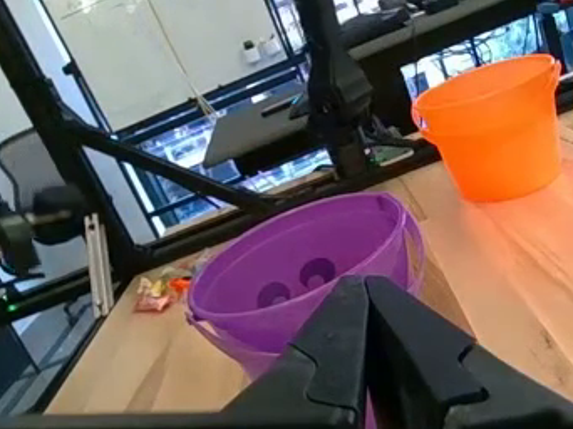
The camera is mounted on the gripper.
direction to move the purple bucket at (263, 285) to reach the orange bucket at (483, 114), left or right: right
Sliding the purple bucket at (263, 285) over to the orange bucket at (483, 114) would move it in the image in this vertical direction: up.
